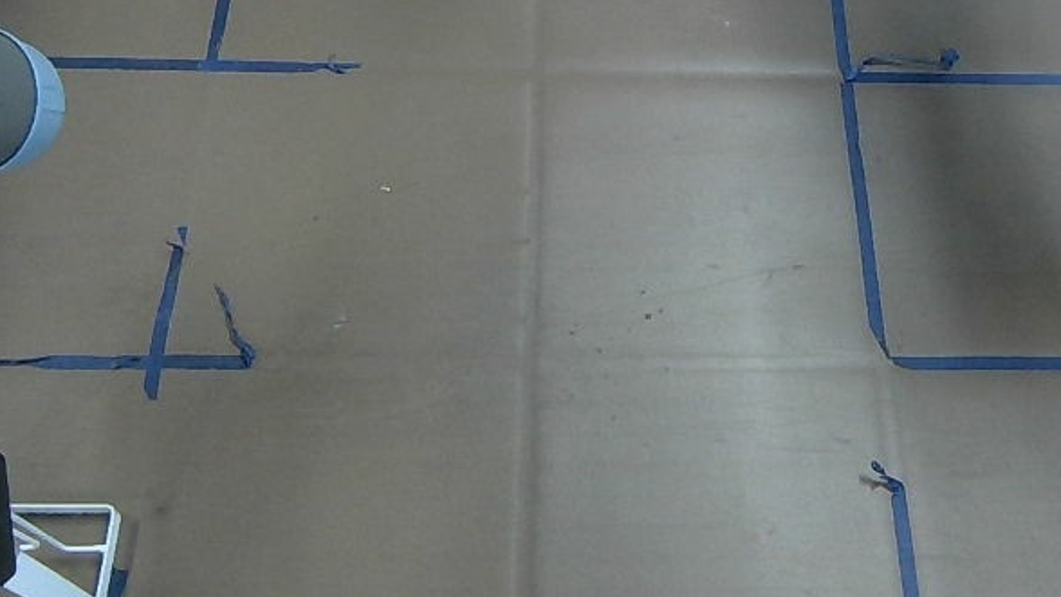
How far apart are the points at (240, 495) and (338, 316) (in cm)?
13.3
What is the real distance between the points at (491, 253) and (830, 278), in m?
0.243
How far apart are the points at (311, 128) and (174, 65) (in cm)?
12.0
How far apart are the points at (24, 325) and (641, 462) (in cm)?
42.6
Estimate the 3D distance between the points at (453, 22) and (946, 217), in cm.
40.8
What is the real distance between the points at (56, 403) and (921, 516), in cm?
57.0
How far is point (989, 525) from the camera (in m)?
0.816
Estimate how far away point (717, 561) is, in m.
0.796
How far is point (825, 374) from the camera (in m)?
0.861
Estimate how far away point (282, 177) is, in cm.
91.3
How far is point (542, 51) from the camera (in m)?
0.983
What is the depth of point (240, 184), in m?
0.910
